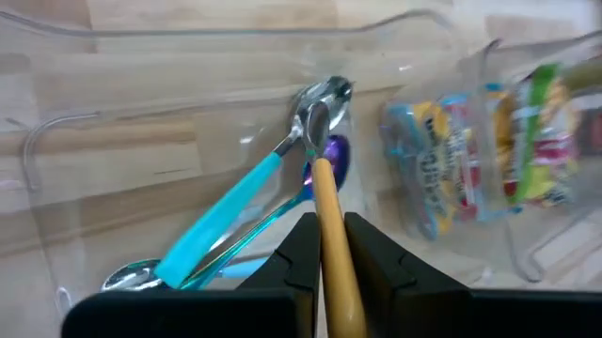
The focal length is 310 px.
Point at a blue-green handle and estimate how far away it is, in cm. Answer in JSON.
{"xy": [189, 250], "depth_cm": 19.4}
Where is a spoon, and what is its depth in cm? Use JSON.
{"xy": [337, 153], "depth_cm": 25.7}
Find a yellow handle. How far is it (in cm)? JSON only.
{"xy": [345, 319], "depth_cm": 6.9}
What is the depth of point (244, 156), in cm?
22.8
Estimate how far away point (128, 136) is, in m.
0.20
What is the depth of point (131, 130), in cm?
19.6
